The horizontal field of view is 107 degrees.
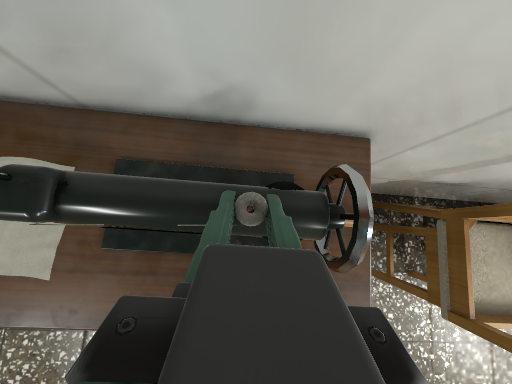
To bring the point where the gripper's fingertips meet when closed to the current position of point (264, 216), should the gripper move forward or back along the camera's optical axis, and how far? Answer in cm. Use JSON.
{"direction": "back", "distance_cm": 2.6}

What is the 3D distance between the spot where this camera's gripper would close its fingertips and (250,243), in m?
0.237

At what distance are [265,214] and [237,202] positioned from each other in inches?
0.89

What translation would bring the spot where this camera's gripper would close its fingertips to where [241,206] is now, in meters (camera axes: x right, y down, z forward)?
(-0.006, 0.003, -0.027)

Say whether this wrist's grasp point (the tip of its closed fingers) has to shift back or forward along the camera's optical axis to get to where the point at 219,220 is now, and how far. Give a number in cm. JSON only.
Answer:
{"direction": "back", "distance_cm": 5.1}

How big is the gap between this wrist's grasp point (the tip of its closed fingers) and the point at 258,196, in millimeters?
26

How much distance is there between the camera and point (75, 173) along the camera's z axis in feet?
0.647

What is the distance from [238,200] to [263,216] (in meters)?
0.022

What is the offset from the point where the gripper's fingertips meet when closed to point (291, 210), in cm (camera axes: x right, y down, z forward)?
(4.1, 1.1, 2.8)

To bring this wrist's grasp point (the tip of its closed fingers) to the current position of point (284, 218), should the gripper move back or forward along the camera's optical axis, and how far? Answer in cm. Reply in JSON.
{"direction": "back", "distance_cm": 4.1}

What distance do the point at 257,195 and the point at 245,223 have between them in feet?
0.074

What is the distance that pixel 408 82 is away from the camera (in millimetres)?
275

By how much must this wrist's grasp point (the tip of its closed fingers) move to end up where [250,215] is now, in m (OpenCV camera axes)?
(0.001, 0.009, -0.027)

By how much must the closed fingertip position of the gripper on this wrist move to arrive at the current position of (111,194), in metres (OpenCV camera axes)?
(-0.135, -0.006, 0.017)

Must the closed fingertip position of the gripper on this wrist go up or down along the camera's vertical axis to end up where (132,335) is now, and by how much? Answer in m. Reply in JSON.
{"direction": "down", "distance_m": 0.027}

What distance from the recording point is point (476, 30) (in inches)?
7.77

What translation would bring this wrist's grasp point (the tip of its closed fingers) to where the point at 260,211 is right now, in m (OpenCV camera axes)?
(0.008, 0.007, -0.026)

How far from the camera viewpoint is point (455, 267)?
2.214 ft

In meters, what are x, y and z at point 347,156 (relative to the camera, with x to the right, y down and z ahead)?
(0.207, -0.080, 0.432)

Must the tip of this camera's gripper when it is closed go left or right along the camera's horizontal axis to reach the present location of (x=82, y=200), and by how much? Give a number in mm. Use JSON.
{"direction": "left", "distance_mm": 161}
